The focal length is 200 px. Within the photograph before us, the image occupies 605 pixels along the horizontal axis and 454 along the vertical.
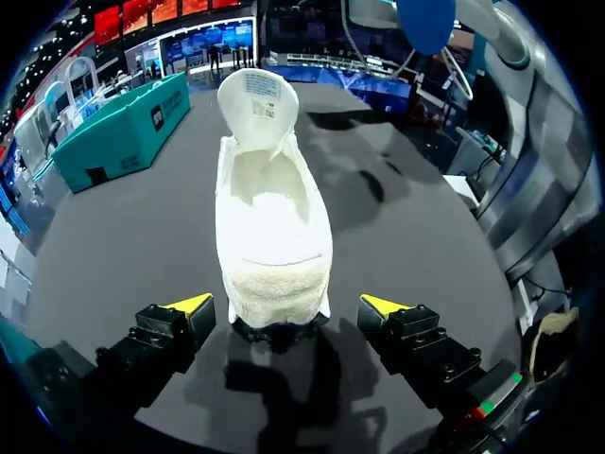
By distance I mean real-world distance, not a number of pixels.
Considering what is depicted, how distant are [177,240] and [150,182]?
6.47 inches

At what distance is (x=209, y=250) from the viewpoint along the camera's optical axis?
8.42 inches

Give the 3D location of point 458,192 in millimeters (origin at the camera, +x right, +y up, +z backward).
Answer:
(709, 150, -658)

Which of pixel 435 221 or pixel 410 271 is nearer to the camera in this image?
pixel 410 271

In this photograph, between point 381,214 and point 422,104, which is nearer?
point 381,214

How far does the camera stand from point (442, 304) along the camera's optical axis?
17.8cm

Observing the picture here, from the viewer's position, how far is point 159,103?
0.31 metres

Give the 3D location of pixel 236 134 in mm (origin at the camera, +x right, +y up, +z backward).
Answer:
(-53, 82, -160)

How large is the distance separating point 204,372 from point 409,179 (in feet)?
1.34

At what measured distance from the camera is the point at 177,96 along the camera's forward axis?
0.40 metres

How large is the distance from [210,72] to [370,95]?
4.18 metres

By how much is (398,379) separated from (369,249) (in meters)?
0.15

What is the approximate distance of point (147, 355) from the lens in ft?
0.14

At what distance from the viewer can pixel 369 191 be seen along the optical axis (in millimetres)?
286

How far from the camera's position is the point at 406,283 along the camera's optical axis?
0.20 meters

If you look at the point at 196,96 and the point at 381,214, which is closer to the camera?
the point at 381,214

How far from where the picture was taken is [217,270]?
19.9 cm

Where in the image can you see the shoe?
[269,218]
